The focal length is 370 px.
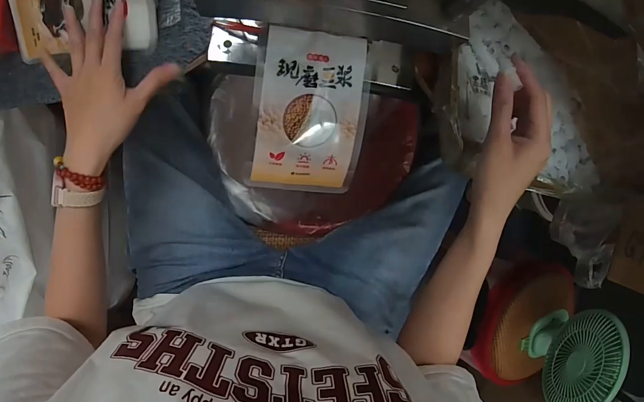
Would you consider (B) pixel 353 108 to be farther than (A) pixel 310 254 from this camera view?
No

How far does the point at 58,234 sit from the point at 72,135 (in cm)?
9.8

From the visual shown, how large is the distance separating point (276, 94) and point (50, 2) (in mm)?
268

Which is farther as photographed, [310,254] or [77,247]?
[310,254]

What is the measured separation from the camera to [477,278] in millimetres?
331

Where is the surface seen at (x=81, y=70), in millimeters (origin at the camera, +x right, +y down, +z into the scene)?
(-224, -127, 278)

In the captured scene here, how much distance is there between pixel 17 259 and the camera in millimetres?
357

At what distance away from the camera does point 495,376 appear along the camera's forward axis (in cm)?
73.8

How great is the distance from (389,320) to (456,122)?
334 millimetres

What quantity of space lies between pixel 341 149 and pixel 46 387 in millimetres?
324

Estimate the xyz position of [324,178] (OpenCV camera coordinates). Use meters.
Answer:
(0.002, -0.022, 0.363)

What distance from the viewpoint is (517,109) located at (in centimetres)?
30.9

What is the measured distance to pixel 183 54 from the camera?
336 mm

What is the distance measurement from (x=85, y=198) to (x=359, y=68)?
28.0 centimetres

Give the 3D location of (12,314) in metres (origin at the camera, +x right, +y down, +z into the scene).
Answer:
(-0.427, 0.173, 0.362)

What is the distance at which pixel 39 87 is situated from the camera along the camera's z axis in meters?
0.30

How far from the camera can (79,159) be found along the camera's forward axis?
27.5 centimetres

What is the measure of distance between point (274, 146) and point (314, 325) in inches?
6.62

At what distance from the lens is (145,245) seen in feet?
1.51

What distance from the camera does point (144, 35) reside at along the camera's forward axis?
12.39 inches
